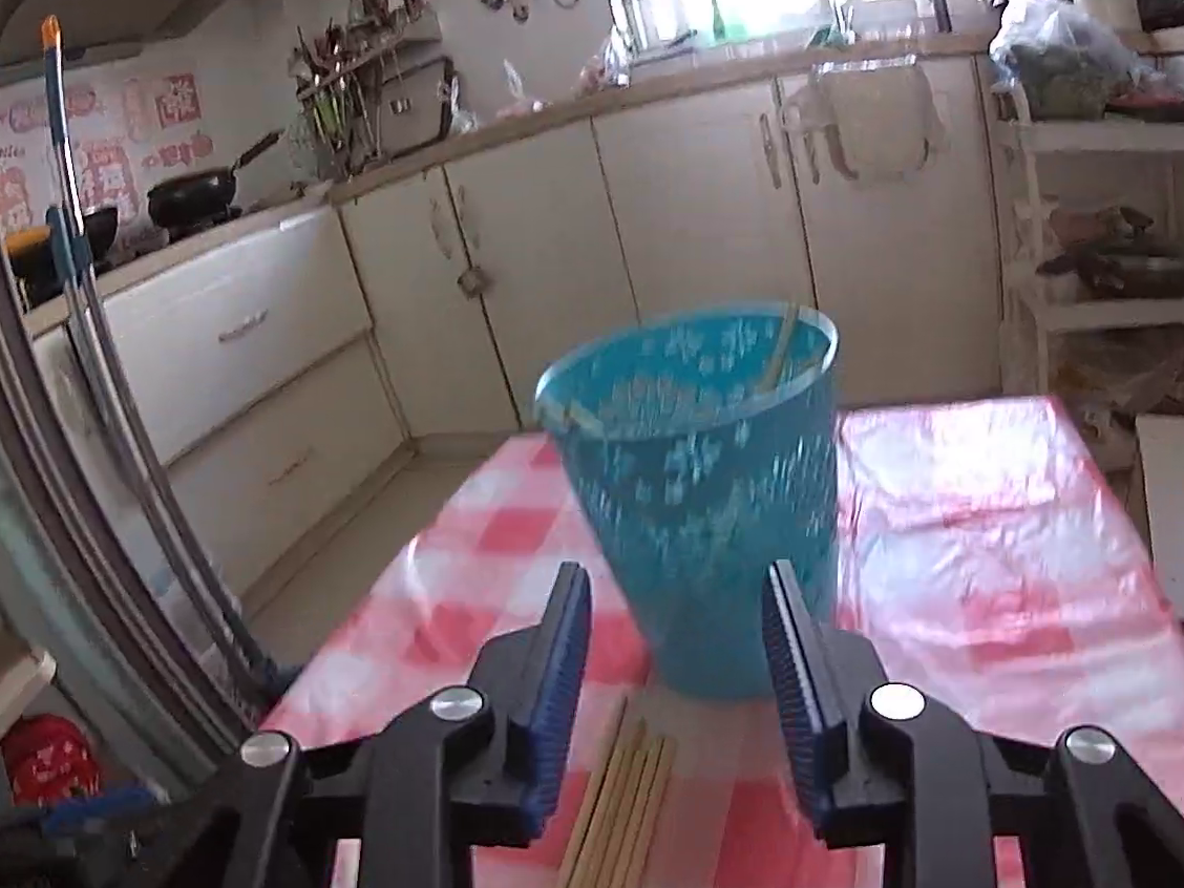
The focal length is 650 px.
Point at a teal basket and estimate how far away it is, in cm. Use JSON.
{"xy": [704, 477], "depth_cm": 22.4}
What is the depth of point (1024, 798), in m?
0.060
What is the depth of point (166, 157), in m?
1.340
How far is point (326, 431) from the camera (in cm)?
139.6
